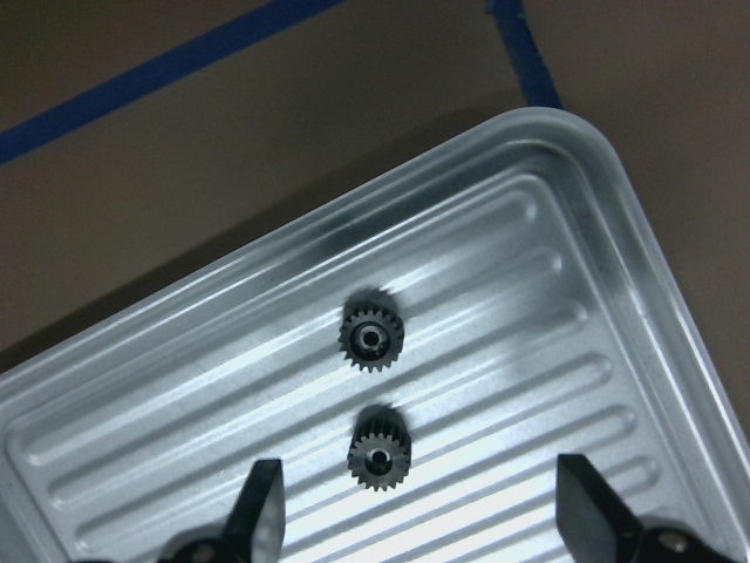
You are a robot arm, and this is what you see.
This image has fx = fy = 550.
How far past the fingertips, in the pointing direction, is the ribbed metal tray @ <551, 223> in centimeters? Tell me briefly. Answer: 2.9 centimeters from the fingertips.
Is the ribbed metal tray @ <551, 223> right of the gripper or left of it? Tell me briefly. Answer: The ribbed metal tray @ <551, 223>? right.
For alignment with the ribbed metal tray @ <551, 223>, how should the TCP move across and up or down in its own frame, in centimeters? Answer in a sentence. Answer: The gripper should go 4.6 centimeters to the right and 7.4 centimeters up.
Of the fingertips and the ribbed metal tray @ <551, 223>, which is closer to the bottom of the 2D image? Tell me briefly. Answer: The fingertips are nearer the bottom of the 2D image than the ribbed metal tray @ <551, 223>.
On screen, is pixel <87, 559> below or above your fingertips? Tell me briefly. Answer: In the photo, pixel <87, 559> is below the fingertips.
